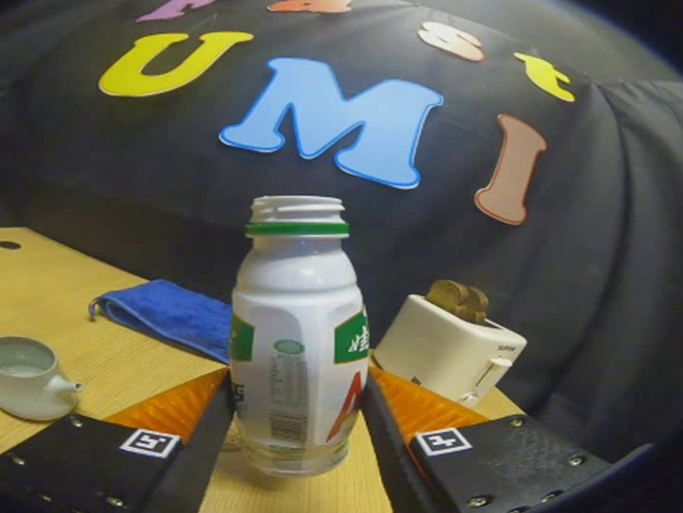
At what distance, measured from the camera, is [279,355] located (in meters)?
0.104

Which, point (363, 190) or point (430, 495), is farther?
point (363, 190)

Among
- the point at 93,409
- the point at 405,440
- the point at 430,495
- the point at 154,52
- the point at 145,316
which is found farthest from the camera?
the point at 154,52

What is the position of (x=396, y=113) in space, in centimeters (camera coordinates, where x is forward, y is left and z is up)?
(56.7, -12.1, 31.7)

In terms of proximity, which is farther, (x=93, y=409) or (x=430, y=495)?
(x=93, y=409)

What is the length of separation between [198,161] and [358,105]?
0.335 metres

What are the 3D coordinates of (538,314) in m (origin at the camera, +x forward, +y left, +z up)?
(0.645, -0.483, -0.137)

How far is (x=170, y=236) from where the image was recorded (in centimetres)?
56.5

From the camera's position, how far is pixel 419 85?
1.854 feet

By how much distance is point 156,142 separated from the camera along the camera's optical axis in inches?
21.10

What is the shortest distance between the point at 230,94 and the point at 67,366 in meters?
0.598

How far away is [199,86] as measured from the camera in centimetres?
52.8

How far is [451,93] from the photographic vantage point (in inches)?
22.55

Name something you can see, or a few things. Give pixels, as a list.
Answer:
- teapot [23, 375]
- open water bottle [298, 338]

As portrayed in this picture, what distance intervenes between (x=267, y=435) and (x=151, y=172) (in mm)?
625

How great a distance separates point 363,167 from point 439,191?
0.153m

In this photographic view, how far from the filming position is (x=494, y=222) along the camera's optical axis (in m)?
0.608

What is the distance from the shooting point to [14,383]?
0.098 m
